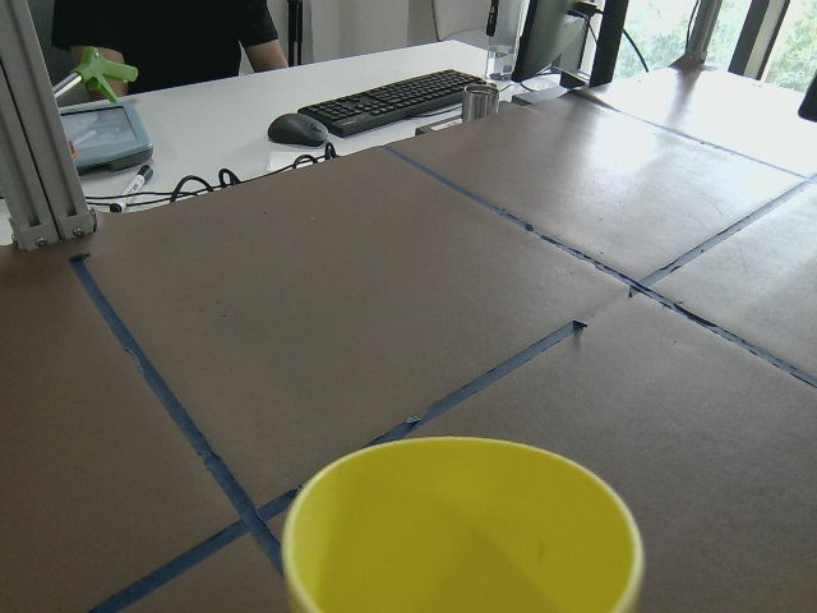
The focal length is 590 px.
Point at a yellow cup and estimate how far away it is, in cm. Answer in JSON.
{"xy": [421, 524], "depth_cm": 15.5}
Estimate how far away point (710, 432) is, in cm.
41.2
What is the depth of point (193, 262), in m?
0.558
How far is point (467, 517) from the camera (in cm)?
15.5
